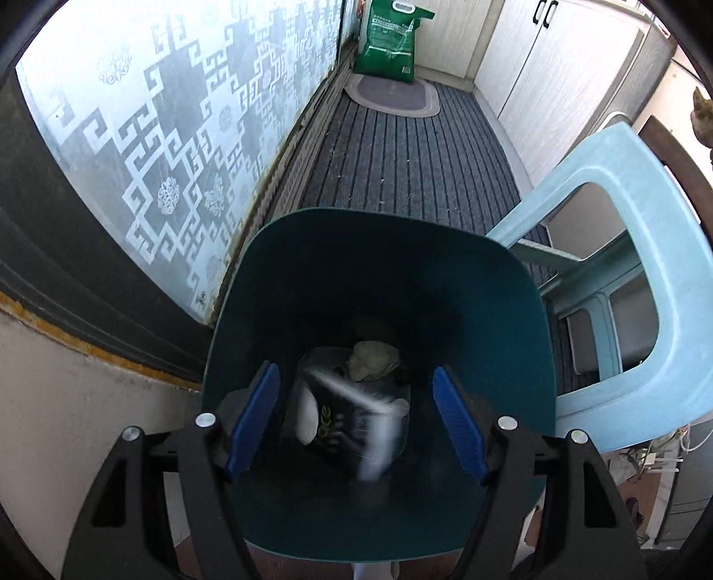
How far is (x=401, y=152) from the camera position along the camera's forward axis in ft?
2.199

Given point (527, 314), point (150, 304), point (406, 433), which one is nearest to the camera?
point (150, 304)

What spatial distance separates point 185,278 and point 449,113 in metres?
1.061

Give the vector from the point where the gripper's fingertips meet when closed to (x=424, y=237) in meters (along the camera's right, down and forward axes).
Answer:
(0.055, -0.080, 0.071)

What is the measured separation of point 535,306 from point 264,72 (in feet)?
1.269

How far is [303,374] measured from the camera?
39.8cm

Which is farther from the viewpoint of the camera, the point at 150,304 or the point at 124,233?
the point at 150,304

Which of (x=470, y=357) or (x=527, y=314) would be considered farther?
(x=470, y=357)

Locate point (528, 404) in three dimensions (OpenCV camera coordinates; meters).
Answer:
(0.136, 0.085, 0.170)

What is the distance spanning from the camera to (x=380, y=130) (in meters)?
0.707

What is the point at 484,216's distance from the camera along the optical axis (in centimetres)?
60.9

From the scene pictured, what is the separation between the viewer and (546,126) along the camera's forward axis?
49.7 centimetres

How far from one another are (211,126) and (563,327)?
73.6 centimetres

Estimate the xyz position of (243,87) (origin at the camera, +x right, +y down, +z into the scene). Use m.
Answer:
(-0.120, -0.226, 0.216)

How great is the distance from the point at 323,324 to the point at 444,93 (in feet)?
3.959

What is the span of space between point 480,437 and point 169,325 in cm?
21.6

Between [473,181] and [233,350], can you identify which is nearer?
[233,350]

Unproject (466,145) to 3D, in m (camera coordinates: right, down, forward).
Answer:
(0.370, -0.493, 0.747)

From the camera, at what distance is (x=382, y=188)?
1.957 ft

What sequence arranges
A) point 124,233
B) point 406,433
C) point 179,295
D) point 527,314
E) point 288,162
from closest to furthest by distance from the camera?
1. point 124,233
2. point 527,314
3. point 179,295
4. point 406,433
5. point 288,162

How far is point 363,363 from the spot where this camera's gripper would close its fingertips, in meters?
0.280

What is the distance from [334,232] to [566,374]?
597 millimetres

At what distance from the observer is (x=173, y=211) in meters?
0.177

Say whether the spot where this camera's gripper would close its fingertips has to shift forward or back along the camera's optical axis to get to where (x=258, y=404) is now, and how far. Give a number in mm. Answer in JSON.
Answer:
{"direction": "back", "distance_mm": 44}

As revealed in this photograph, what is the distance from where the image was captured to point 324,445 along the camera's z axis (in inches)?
13.88

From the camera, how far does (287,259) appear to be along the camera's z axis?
0.682 feet

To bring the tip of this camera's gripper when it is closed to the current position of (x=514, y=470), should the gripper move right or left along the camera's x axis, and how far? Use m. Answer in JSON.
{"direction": "right", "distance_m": 0.042}
